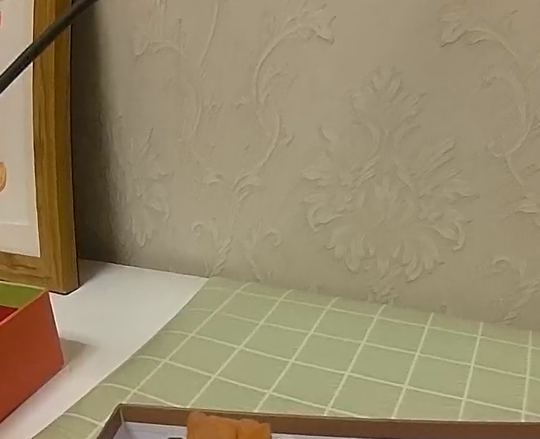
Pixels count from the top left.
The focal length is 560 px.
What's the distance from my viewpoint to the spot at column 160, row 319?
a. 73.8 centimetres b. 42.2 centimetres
b
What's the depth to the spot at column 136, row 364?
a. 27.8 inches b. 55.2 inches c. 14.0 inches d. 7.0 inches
c
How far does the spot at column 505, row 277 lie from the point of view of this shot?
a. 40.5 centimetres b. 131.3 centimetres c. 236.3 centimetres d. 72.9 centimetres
a
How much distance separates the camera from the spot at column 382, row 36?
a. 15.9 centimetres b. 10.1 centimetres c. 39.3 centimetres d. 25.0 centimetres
c
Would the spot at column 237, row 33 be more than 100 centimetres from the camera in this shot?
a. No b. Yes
a
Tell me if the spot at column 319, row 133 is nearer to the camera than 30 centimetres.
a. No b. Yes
a
